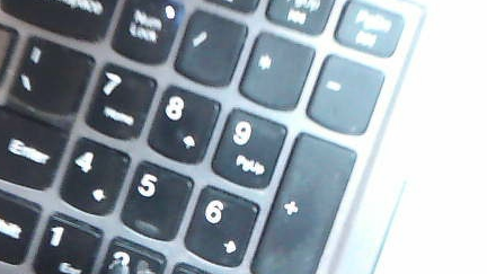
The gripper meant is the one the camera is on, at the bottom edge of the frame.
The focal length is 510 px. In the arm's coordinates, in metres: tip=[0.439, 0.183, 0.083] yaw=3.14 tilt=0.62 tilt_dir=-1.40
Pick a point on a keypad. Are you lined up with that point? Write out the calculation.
Keypad: at (191, 168)
Going straight down, the gripper lands at: (147, 233)
Error right in the picture ~ 0.010 m
Error up in the picture ~ 0.015 m
Picture right, in the arm's axes = (cos(yaw), sin(yaw)) = (cos(3.14), sin(3.14)) = (-1.000, 0.002)
Picture up, in the arm's axes = (-sin(yaw), cos(yaw)) = (-0.002, -1.000)
Move = error right * picture right + error up * picture up = 0.010 * (-1.000, 0.002) + 0.015 * (-0.002, -1.000) = (-0.010, -0.015) m
Goal = tip + move = (0.439, 0.183) + (-0.010, -0.015) = (0.429, 0.168) m
Distance to move = sqrt((-0.010)**2 + (-0.015)**2) = 0.018 m
Lined up (within 0.02 m)? 0.018 < 0.02, so yes
